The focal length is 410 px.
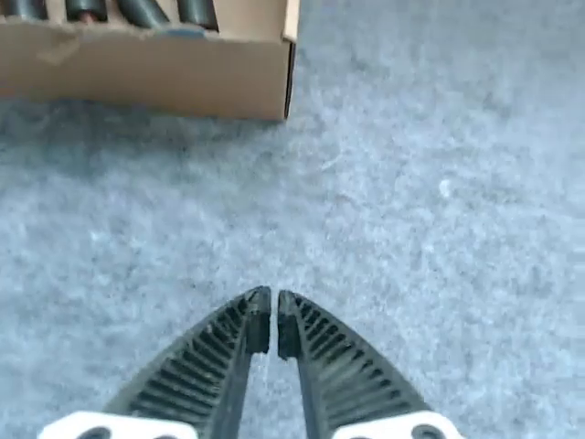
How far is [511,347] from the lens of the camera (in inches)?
6.39

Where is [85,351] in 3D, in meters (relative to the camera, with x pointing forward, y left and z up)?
(0.148, 0.078, -0.047)

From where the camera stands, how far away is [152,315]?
0.507 ft

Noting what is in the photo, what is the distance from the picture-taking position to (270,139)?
18.9 centimetres

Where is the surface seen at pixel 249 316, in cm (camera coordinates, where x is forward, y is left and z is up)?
(11.0, 1.5, -2.6)

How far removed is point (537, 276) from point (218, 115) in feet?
0.512

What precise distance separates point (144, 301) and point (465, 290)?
0.127 m

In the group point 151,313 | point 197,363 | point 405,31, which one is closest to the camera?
point 197,363

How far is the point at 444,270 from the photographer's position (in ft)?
0.564

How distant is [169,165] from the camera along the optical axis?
0.587ft

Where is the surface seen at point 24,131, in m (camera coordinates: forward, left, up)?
(0.179, 0.121, 0.038)

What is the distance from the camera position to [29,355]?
0.146 metres

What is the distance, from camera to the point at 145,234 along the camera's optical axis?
166mm

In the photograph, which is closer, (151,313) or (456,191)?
(151,313)

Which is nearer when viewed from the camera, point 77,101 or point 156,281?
point 156,281

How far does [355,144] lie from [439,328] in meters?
0.089

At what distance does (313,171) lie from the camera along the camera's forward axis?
7.25 inches

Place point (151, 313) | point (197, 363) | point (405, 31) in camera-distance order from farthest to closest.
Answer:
point (405, 31) → point (151, 313) → point (197, 363)

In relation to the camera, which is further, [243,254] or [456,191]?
[456,191]

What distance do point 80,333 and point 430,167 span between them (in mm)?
159

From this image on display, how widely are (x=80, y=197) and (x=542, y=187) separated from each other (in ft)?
0.668

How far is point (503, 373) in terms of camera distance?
0.520 ft
